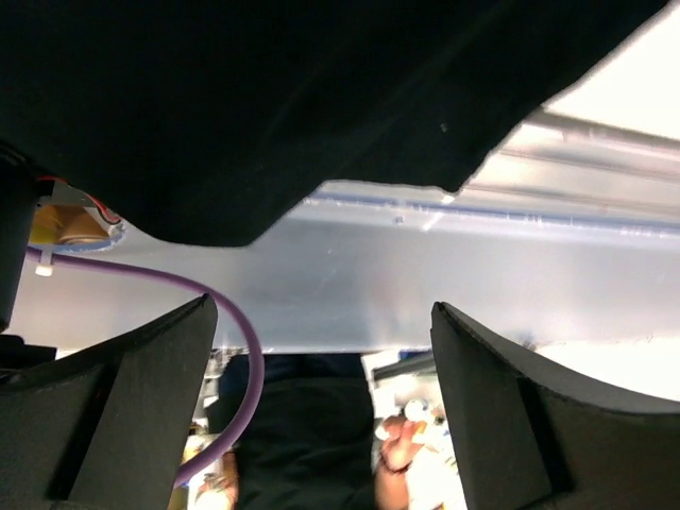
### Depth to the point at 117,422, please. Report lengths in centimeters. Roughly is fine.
approximately 8 centimeters

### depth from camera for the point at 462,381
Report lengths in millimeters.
approximately 110 millimeters

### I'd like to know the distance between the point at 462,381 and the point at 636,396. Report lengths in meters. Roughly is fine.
approximately 0.05 meters

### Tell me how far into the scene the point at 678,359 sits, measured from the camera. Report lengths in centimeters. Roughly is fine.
approximately 66 centimeters

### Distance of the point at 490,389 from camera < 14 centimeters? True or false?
true

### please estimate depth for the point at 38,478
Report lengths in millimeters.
approximately 66 millimeters

